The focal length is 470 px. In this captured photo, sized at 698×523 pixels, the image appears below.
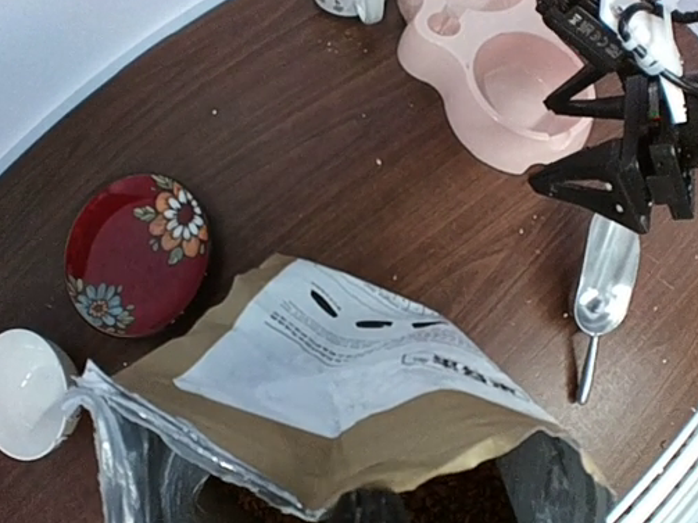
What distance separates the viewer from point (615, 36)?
0.176 metres

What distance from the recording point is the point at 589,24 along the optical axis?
178mm

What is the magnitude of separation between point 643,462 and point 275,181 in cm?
46.1

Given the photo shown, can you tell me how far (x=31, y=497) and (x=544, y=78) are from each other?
0.711 meters

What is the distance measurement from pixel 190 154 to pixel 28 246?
21.2 centimetres

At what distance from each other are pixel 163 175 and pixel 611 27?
1.342 ft

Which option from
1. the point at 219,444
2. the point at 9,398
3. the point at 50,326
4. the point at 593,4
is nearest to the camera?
the point at 219,444

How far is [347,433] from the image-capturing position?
12.9 centimetres

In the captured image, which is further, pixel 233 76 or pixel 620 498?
pixel 233 76

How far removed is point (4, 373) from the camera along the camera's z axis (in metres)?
0.356

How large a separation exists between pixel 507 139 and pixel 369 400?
13.09 inches

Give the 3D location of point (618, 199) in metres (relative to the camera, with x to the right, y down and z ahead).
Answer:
(0.148, -0.035, 0.226)

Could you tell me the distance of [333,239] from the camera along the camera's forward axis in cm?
42.5

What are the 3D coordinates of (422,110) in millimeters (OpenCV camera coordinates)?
(74, -154, 454)

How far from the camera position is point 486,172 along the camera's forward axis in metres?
0.439

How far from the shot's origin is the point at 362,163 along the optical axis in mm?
442

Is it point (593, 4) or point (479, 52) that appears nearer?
point (593, 4)

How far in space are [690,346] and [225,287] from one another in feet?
1.564

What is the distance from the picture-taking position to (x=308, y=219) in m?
0.430

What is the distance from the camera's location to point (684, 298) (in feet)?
1.335

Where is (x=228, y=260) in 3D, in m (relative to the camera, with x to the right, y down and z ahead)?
(-0.112, -0.001, 0.423)

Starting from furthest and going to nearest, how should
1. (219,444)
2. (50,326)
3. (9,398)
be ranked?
(50,326) > (9,398) > (219,444)

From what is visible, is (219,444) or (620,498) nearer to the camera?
(219,444)
